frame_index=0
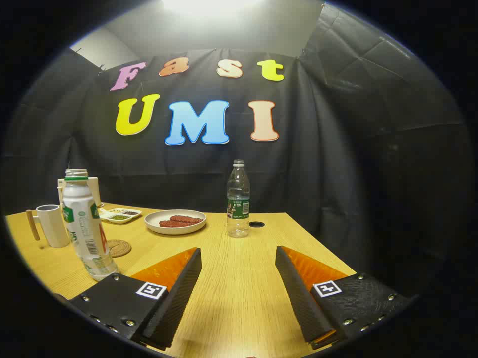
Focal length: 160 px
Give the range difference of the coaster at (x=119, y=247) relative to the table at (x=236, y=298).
9.5 centimetres
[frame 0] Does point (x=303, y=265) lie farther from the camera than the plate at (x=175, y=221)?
no
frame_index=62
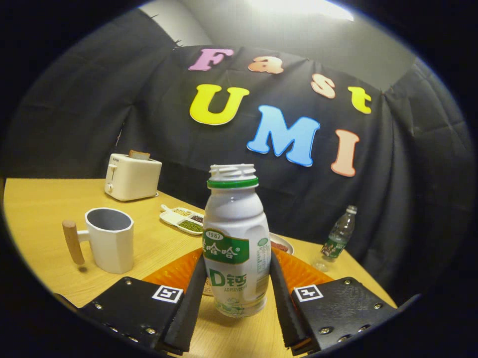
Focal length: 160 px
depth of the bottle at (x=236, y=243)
9.9 centimetres
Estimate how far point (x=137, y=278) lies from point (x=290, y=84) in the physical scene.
112.4 centimetres
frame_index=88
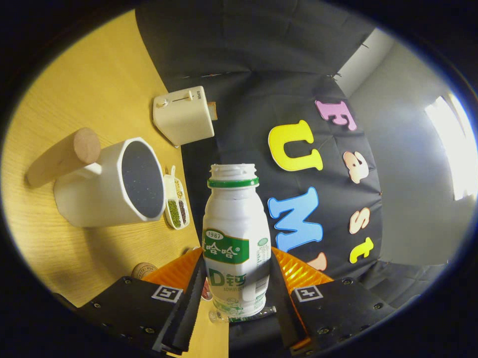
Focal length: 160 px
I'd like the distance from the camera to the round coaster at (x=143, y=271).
20.7 centimetres
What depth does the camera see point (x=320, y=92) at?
100.9 centimetres
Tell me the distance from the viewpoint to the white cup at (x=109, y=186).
10.6 centimetres
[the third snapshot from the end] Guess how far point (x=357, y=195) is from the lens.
63.3 centimetres
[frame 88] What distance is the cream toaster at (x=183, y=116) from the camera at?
45.2 centimetres
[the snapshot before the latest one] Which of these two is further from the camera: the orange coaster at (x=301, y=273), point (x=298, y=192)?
point (x=298, y=192)
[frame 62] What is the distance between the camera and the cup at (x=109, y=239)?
15.4 centimetres
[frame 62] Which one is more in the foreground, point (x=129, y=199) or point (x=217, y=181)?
point (x=217, y=181)
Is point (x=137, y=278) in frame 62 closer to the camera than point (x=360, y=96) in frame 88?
yes
